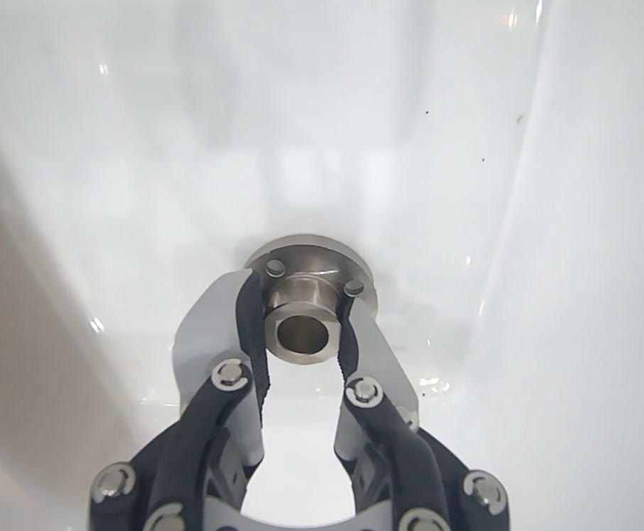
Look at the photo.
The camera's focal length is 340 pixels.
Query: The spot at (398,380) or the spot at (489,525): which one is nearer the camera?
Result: The spot at (489,525).
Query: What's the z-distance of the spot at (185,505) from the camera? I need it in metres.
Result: 0.055 m.
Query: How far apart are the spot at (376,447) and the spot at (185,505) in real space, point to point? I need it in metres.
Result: 0.041 m.
